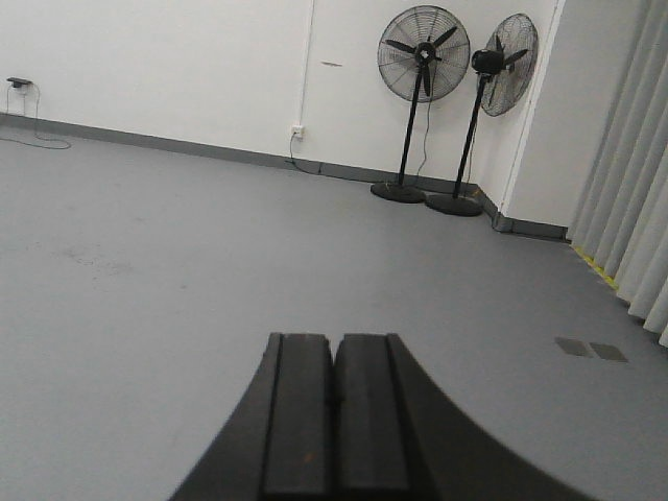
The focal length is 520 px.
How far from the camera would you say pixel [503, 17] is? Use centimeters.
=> Pixel [503, 17] sits about 340.0 centimeters away.
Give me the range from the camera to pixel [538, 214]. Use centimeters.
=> 310.1 centimeters, roughly.
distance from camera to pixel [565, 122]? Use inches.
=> Maybe 114.2 inches.
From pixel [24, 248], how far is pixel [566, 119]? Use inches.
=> I'd say 109.1 inches.
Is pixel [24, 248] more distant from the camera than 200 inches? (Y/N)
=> N
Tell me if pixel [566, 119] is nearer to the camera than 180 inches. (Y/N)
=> Y
